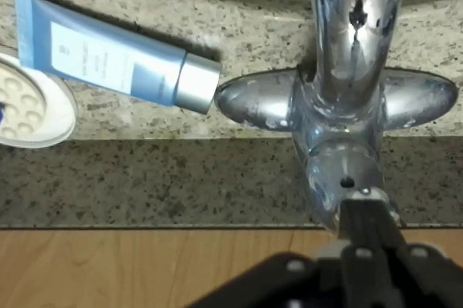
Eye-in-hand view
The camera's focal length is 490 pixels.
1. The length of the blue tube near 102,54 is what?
I'd put the blue tube near 102,54 at 119 millimeters.
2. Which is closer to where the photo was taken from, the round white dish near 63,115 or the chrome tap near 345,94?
The chrome tap is in front.
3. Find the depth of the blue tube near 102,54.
About 284 millimeters.
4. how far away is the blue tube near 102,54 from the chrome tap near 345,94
~147 millimeters
